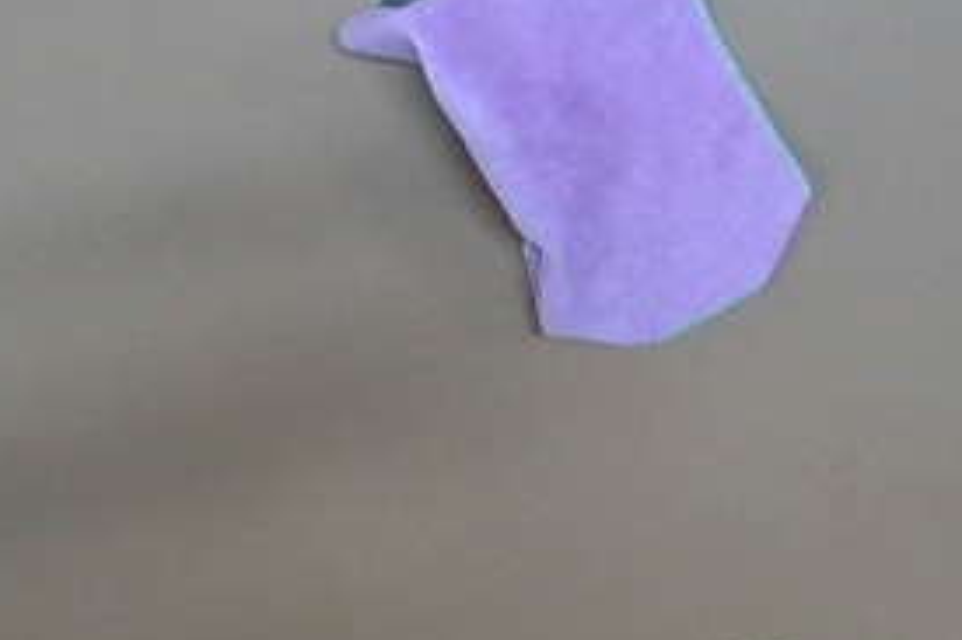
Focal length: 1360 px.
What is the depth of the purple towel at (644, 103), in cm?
60.4
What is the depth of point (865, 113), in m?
0.595
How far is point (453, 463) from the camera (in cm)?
62.6
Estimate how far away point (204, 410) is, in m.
0.625
